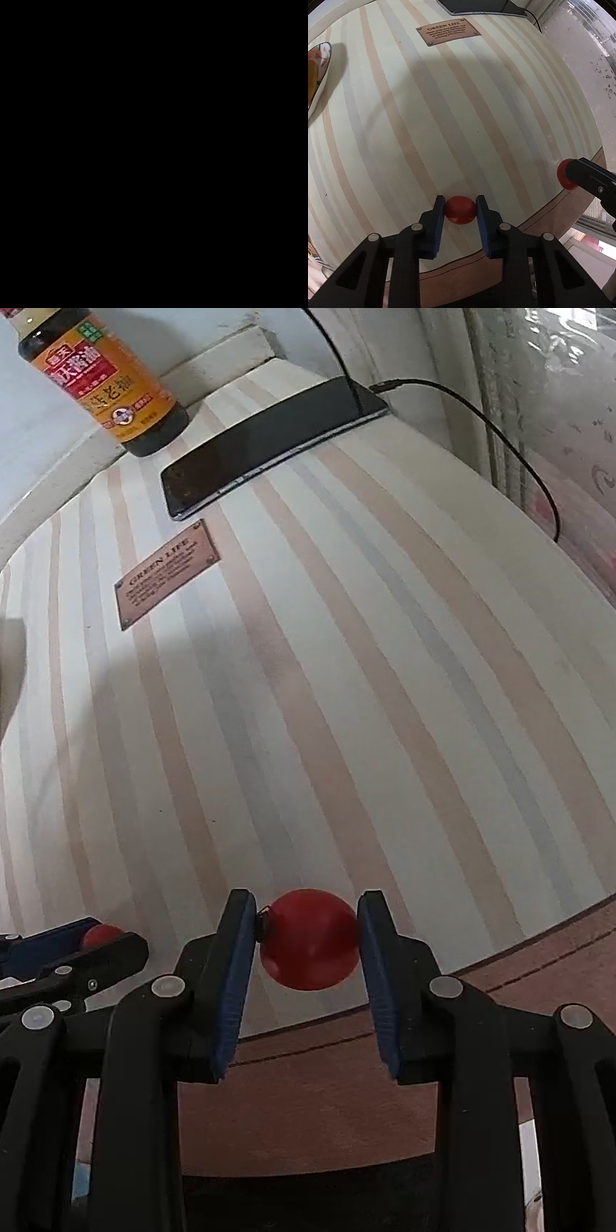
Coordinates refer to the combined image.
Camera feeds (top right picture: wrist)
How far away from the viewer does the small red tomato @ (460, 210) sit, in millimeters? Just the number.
106
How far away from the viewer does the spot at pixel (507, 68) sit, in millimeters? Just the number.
144
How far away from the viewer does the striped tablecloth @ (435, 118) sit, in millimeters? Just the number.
129
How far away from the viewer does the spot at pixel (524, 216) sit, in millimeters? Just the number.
136
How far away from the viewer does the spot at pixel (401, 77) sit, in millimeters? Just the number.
127
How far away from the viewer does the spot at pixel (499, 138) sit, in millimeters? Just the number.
136
